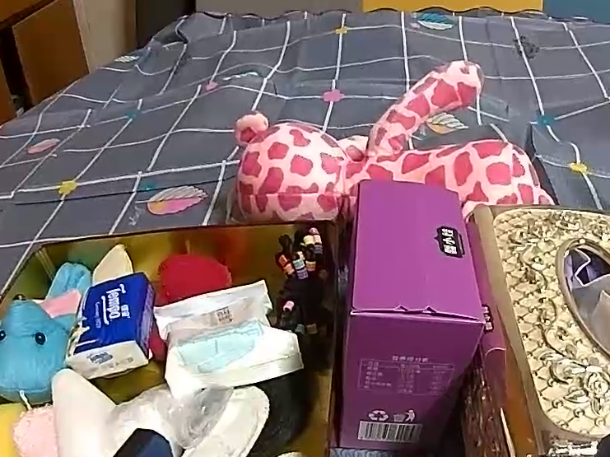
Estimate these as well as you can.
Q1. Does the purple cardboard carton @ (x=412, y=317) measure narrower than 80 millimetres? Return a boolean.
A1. True

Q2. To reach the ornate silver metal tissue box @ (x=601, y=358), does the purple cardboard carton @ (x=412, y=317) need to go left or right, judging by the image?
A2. Right

